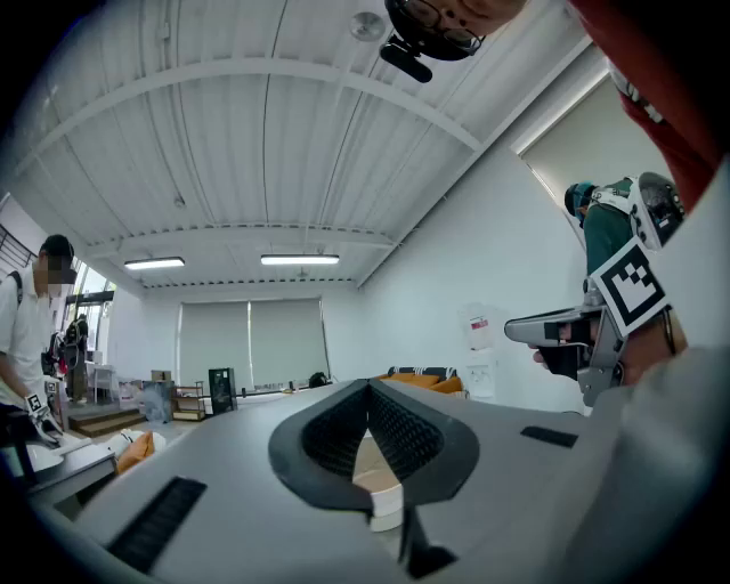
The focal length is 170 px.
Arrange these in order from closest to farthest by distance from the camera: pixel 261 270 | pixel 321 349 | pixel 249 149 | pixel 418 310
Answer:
pixel 249 149, pixel 418 310, pixel 261 270, pixel 321 349

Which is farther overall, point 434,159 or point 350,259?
point 350,259

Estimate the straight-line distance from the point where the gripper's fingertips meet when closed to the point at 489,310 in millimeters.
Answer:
1810

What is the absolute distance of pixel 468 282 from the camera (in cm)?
171.6

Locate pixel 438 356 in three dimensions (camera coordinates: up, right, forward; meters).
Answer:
(-0.846, 0.969, 2.095)

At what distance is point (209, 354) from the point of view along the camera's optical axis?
2.678 meters

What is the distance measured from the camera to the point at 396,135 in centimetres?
123.0

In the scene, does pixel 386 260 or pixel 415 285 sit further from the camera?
pixel 386 260

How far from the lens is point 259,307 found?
340.9 cm

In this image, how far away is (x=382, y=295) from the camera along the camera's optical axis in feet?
11.007

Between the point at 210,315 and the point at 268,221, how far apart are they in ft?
8.673

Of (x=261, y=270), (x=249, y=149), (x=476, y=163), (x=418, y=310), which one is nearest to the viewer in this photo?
(x=249, y=149)

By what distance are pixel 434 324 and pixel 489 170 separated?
1929 millimetres

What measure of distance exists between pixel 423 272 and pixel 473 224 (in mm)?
936

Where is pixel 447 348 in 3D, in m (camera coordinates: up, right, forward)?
(-0.698, 1.026, 1.967)

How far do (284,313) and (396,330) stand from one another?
7.939ft

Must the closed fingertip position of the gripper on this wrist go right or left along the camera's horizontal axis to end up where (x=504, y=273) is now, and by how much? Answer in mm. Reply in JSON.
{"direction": "right", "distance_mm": 1289}

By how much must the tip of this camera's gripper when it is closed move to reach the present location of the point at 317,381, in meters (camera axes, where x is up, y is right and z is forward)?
(-1.774, -0.976, 3.122)

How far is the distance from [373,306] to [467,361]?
7.964 ft

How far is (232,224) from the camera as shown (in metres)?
1.786

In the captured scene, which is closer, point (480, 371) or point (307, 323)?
point (480, 371)

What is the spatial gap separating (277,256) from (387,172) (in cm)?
170.8

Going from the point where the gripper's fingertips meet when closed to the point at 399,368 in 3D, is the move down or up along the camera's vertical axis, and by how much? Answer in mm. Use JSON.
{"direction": "down", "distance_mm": 1277}

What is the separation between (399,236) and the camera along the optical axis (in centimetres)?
253.3

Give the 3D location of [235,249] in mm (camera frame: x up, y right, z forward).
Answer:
(659, -1969, 2226)

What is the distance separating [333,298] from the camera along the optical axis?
4000 mm

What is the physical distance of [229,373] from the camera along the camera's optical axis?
7.336 feet
